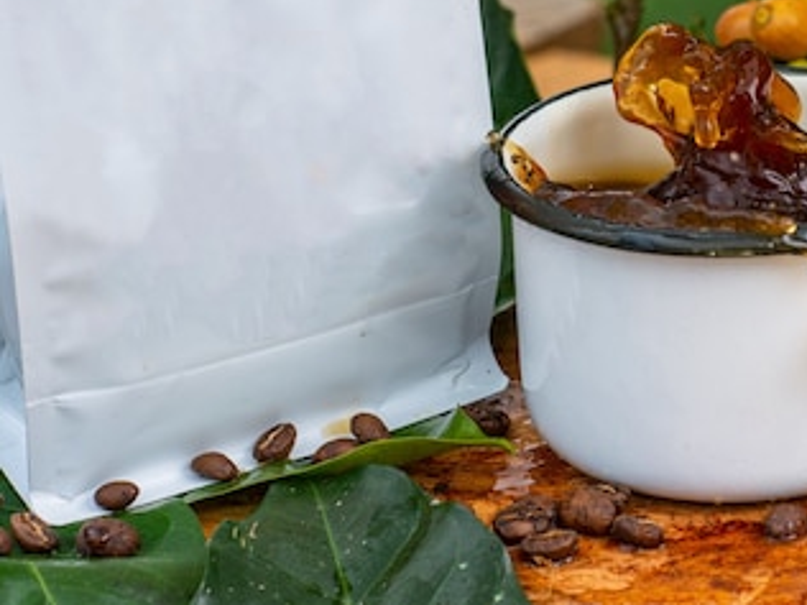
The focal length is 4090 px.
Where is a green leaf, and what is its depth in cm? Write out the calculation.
Position in the image: (369, 455)
Edge pixels: (185, 496), (506, 440)
Apparent size = √((506 − 185)² + (496 − 440)²) = 326 px
Actual size ≈ 6.0 cm
Distance from the camera = focal length × actual size / apparent size = 4090 × 6.0 / 326 = 75.3 cm
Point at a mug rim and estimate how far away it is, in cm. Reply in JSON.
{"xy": [721, 238], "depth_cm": 71.9}
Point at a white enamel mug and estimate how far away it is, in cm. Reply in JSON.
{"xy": [749, 302], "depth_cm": 72.5}
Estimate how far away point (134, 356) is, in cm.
73.9
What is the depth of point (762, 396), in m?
0.732
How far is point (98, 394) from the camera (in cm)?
73.8
